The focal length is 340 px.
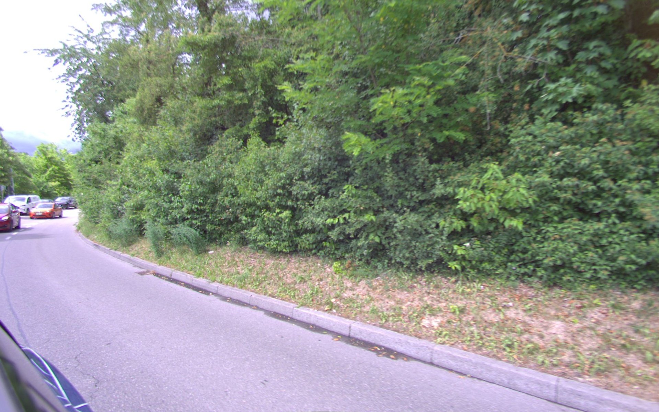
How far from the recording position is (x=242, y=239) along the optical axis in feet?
25.4

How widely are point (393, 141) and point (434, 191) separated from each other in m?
0.85

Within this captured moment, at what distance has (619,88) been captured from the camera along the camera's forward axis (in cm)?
384

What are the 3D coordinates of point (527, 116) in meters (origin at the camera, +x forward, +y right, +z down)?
(5.01, 2.97, -1.25)

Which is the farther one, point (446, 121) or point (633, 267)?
point (446, 121)

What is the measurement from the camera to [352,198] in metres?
4.70

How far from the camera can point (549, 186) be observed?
3954 mm

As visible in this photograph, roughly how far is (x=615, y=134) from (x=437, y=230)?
2098 mm

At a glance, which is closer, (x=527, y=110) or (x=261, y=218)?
(x=527, y=110)

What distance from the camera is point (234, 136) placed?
8353 millimetres

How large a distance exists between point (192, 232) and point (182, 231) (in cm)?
32

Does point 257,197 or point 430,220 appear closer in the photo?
point 430,220

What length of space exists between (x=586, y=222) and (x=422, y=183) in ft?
5.82

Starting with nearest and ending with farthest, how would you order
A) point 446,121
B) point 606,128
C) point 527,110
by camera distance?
point 606,128 < point 527,110 < point 446,121

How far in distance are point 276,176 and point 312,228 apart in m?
1.05

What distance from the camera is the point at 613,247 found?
135 inches

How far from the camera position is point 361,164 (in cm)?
546

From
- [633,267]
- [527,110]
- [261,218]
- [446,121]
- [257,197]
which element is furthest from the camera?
[261,218]

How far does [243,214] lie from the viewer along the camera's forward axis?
6987 mm

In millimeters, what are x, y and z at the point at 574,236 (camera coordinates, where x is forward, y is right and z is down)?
(3556, 2600, 322)

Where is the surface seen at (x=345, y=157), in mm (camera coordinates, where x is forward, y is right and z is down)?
(5273, 318, -711)

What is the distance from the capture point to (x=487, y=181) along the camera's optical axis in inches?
156

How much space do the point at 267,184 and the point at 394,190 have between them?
7.95 feet
